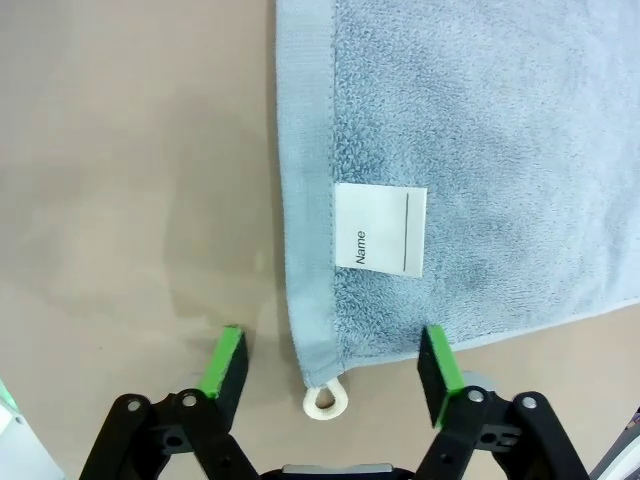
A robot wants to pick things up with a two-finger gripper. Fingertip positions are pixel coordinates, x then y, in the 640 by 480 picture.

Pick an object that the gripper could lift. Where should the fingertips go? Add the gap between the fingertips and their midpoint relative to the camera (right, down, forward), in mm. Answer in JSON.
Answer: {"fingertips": [[378, 148], [391, 289]], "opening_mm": 55, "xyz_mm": [23, -8, 129]}

